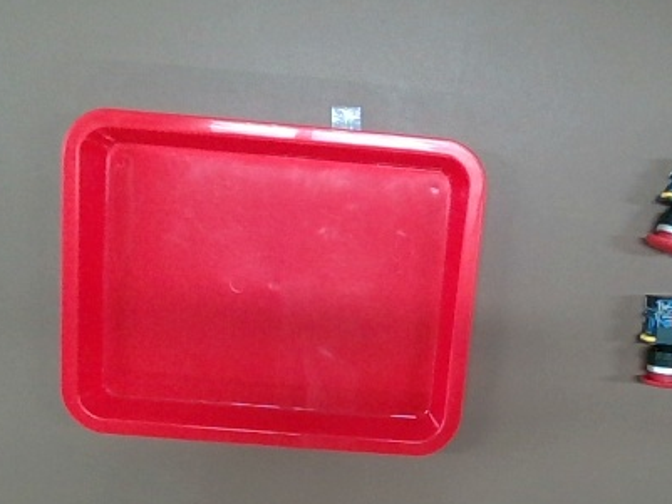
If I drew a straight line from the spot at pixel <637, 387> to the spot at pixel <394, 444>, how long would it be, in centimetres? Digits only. 22.5
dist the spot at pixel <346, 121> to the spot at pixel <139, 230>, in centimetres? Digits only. 19.3
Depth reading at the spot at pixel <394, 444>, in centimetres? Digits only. 53.8
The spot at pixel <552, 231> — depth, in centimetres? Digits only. 54.5
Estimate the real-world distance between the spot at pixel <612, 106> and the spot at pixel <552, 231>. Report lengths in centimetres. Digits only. 11.4
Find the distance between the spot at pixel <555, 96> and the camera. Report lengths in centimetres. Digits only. 53.4
